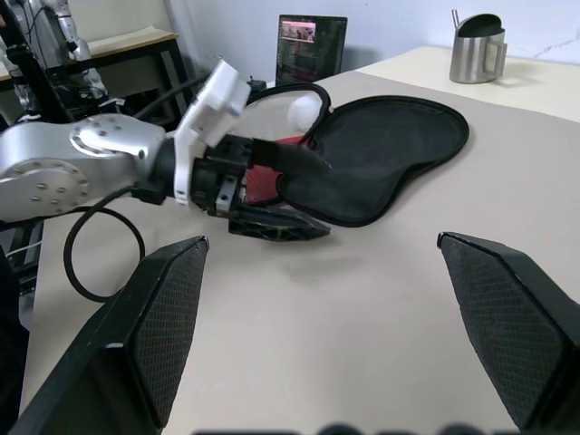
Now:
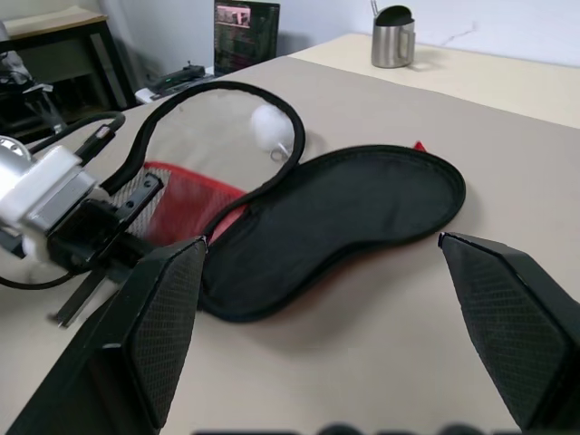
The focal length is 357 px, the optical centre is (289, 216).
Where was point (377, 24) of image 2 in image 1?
[459, 36]
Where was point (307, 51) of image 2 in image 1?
[375, 65]
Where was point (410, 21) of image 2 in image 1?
[500, 31]
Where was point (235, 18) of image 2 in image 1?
[299, 33]
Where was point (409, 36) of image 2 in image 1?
[498, 48]
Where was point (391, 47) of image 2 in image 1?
[475, 60]
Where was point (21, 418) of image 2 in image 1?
on the gripper
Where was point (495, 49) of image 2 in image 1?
out of view
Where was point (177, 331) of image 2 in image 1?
on the gripper
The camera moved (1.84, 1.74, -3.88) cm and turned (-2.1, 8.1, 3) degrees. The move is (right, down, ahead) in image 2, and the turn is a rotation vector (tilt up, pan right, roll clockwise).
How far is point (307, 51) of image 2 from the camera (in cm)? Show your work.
Same point in image 1: (375, 65)
Lens distortion: small
Without the rotation = (375, 65) rotated by (2.1, -8.1, -3) degrees = (316, 50)
Parallax in x = 316 - 307 = 9 px, too small to triangulate
Estimated depth ≈ 77.2 cm
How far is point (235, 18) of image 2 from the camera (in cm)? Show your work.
Same point in image 1: (299, 33)
Lens distortion: small
Without the rotation = (299, 33) rotated by (2.1, -8.1, -3) degrees = (238, 16)
Parallax in x = 238 - 235 = 3 px, too small to triangulate
Estimated depth ≈ 99.4 cm
